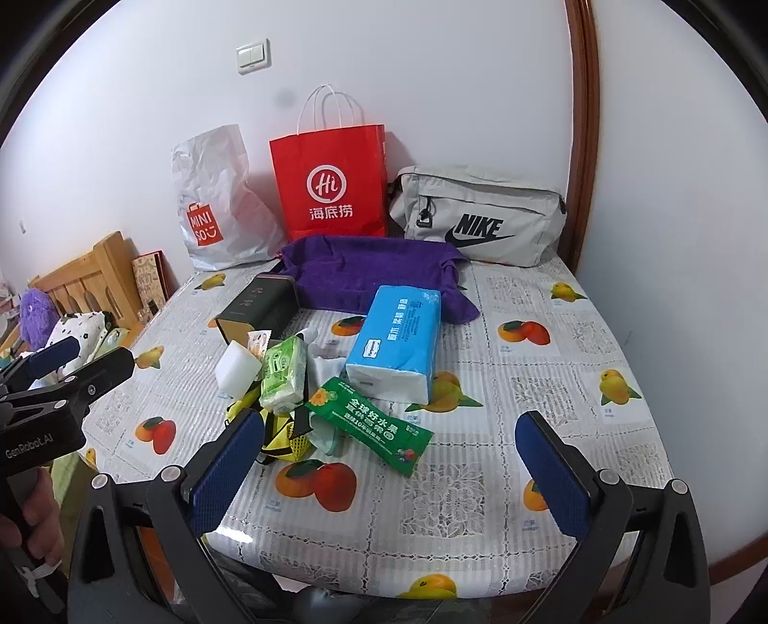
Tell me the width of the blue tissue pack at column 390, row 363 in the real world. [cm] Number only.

9.0

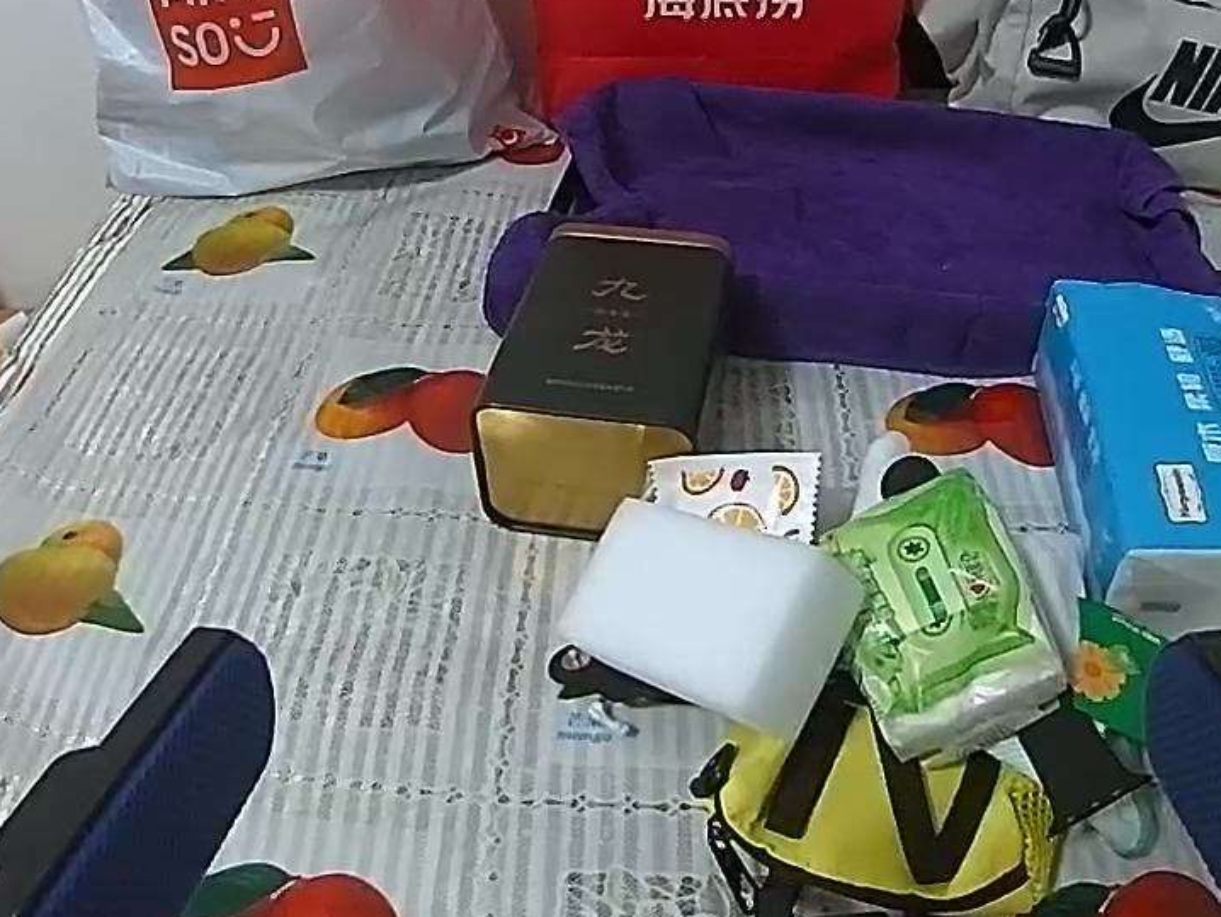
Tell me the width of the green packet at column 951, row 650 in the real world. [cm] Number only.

5.6

